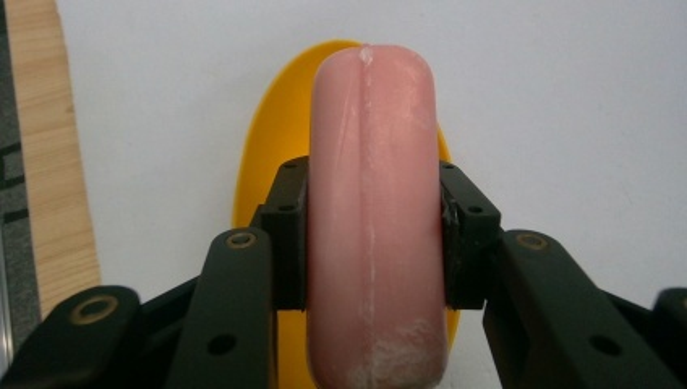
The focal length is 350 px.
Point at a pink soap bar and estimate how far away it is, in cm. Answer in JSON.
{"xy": [375, 271], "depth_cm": 7.4}
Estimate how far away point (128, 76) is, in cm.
18.4
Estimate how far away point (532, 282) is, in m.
0.063
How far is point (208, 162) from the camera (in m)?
0.174
